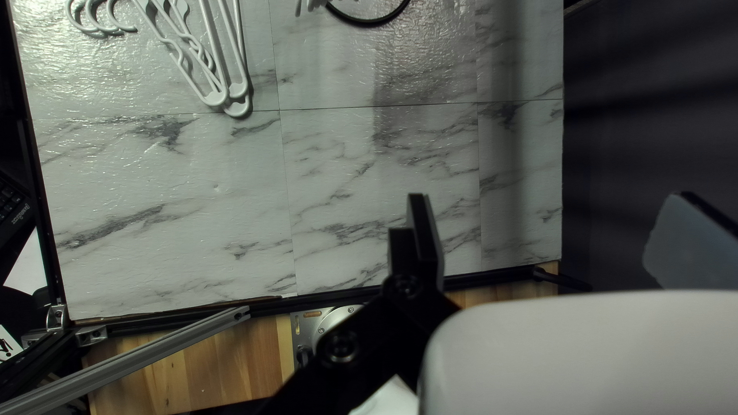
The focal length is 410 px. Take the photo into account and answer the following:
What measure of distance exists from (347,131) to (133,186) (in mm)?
307

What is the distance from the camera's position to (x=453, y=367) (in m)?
0.067

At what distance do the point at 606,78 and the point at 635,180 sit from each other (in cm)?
19.0

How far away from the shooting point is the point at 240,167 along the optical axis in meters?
0.586

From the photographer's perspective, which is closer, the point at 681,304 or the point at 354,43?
the point at 681,304

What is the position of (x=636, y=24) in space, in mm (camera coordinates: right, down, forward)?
(431, -304, 660)

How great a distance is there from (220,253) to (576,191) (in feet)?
2.313

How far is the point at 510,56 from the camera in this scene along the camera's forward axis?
2.158 ft

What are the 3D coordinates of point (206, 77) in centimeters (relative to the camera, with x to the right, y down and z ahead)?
(-22.5, -18.4, 56.0)

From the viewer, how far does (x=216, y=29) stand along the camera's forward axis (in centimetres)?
55.7

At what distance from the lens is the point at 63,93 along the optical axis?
1.720 feet

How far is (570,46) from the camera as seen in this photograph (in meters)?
0.799

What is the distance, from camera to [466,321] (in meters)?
0.075

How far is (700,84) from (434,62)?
0.377 m

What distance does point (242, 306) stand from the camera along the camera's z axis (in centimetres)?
60.5

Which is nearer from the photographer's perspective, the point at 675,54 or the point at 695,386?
the point at 695,386

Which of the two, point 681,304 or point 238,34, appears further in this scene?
point 238,34
